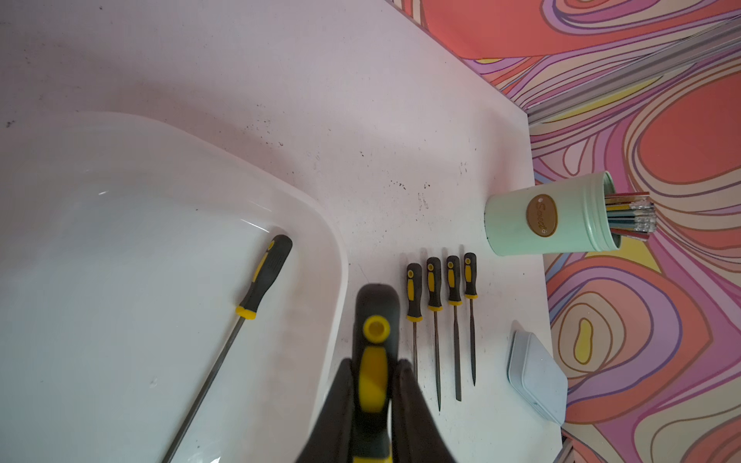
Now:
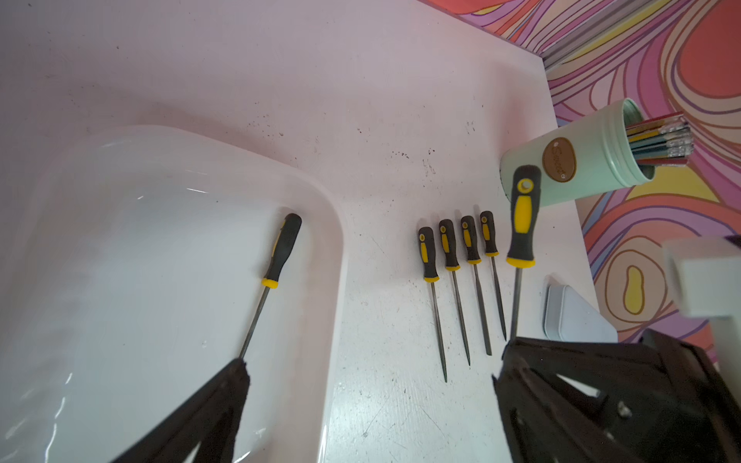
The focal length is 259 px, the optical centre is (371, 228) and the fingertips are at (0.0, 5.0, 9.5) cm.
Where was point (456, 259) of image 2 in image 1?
[439, 299]
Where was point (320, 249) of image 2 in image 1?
[308, 278]
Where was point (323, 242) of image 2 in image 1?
[314, 272]
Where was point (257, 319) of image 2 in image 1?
[224, 355]
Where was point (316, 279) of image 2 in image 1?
[301, 312]
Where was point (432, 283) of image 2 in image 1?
[415, 323]
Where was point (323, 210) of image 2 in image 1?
[320, 237]
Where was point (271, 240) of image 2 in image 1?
[254, 262]
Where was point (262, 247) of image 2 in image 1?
[242, 269]
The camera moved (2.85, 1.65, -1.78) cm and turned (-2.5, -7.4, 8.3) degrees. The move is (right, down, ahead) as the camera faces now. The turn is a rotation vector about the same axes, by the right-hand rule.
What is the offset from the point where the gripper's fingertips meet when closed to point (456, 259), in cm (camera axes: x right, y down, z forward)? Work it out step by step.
In image 1: (439, 299)
Lens distortion: small
With the camera's turn undone = (439, 299) rotated by (2.5, 7.4, -8.3) degrees = (484, 277)
Disparity in x = 484 − 456 = 28 px
Pixels from centre = 484 − 371 = 113 px
Depth = (focal length × move right − pixels from centre × move ahead) / disparity = (259 × 2.85 − 113 × (-1.78)) / 28 = (738.15 − (-201.14)) / 28 = 939.29 / 28 = 33.5 cm
Right of the camera ≈ 10.9 cm
Down from the camera ≈ 3.8 cm
From the fingertips = (right, down, depth) − fingertips = (10.9, 3.8, 33.5) − (0.0, 5.0, 9.5) = (10.9, -1.2, 24.0) cm
Would the fingertips close on that exact spot? no
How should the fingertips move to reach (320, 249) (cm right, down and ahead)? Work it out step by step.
In image 1: (308, 278)
Lens distortion: small
With the camera's turn undone = (308, 278) rotated by (2.5, 7.4, -8.3) degrees = (350, 271)
Disparity in x = 350 − 320 = 30 px
Pixels from centre = 350 − 371 = -21 px
Depth = (focal length × move right − pixels from centre × move ahead) / disparity = (259 × 2.85 − (-21) × (-1.78)) / 30 = (738.15 − 37.38) / 30 = 700.77 / 30 = 23.4 cm
Right of the camera = (x − centre x) × depth / focal length = (320 − 371) × 23.4 / 259 = -4.6 cm
Down from the camera = (y − centre y) × depth / focal length = (249 − 228) × 23.4 / 259 = 1.9 cm
From the fingertips = (right, down, depth) − fingertips = (-4.6, 1.9, 23.4) − (0.0, 5.0, 9.5) = (-4.6, -3.1, 13.9) cm
Would the fingertips close on that exact spot? no
